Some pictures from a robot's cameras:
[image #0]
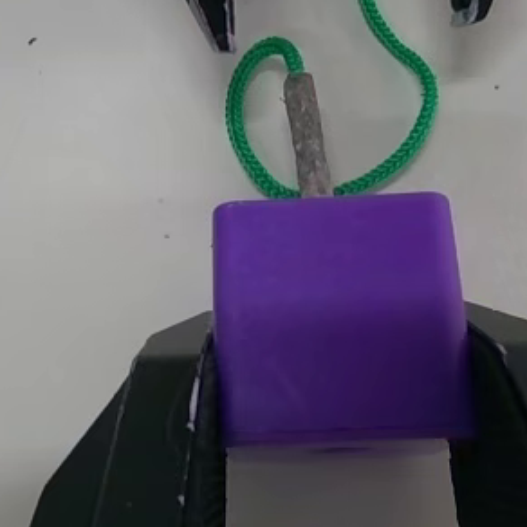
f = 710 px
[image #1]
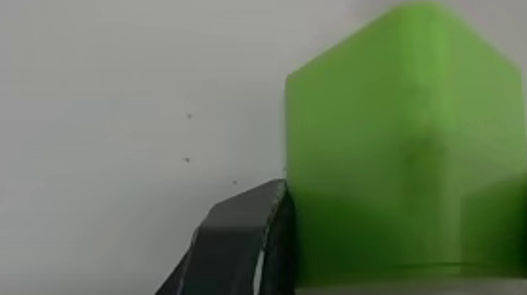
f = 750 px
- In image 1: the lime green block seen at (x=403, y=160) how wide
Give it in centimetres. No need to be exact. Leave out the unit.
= 3
